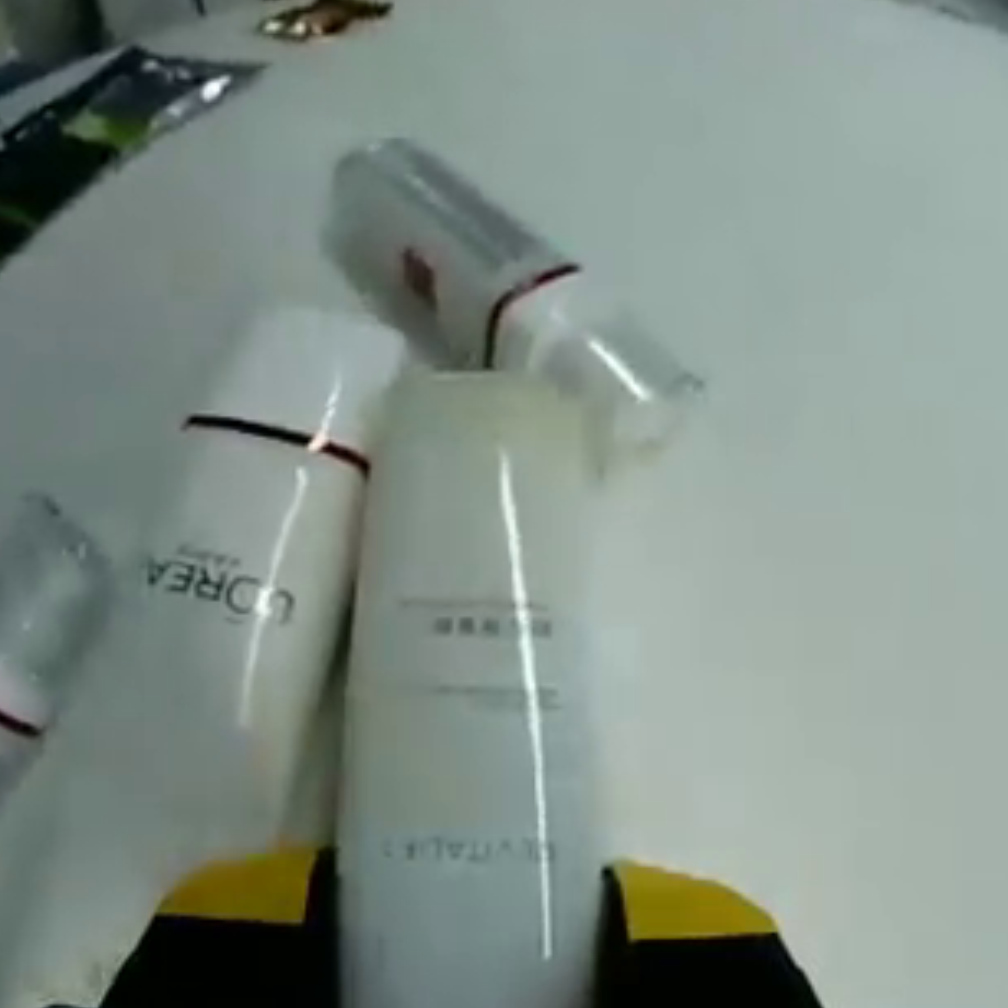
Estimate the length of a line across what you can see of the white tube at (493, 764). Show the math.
Real span ≈ 3.6 cm
Opposite edges: (347, 763), (596, 766)
Apparent span = √((596 − 347)² + (766 − 763)²) = 249 px
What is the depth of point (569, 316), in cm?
14.7
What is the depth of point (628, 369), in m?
0.14
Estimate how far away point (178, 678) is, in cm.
11.3
